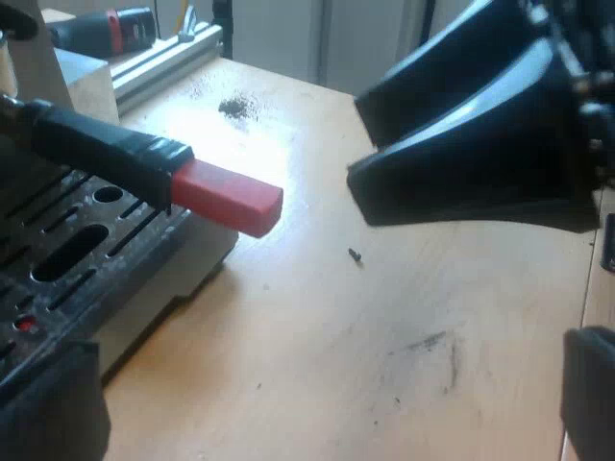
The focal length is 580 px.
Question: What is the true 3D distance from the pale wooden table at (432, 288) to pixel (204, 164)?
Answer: 0.232 metres.

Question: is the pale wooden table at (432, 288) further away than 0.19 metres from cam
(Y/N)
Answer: Y.

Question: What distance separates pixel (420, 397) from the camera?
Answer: 0.361 metres.

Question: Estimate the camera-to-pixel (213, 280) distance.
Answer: 0.422 metres.

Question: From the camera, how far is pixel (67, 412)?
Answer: 0.104 metres.

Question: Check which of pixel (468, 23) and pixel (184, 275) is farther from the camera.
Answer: Pixel (184, 275).

